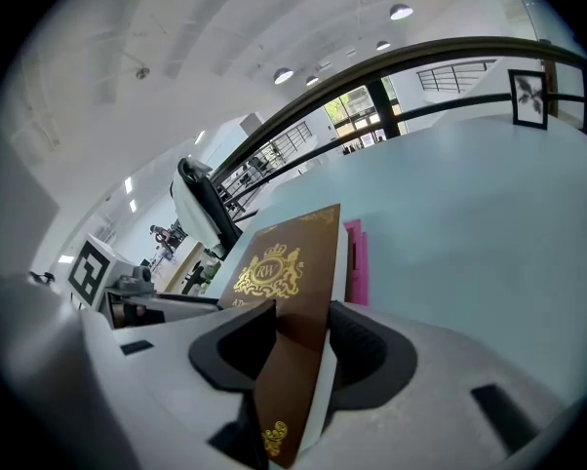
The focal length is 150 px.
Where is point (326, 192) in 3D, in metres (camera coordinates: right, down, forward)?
(0.085, -0.111, 0.368)

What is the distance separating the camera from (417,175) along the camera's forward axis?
212mm

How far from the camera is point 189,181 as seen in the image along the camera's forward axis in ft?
2.005

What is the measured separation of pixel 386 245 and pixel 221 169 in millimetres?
978

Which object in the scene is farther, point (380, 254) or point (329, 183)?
point (329, 183)

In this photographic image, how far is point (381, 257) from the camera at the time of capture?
0.556 feet

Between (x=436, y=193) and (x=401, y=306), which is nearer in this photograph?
(x=401, y=306)

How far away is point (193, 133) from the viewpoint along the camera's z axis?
263.7cm

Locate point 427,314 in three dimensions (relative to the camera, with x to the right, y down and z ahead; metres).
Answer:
(0.126, 0.078, 0.099)

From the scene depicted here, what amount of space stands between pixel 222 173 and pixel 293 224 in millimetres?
916

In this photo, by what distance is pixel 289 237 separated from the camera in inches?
6.13

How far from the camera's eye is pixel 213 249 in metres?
0.777

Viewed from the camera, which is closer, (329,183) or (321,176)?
(329,183)

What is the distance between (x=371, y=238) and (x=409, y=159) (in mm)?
237

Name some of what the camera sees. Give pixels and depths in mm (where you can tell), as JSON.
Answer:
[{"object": "brown book", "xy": [281, 262], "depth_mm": 142}, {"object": "pink book", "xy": [356, 262], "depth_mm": 160}, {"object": "worktop", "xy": [476, 210]}]

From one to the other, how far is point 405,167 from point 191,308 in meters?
0.422

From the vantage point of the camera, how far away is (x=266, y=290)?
13.4 centimetres

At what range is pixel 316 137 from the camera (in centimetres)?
582.7
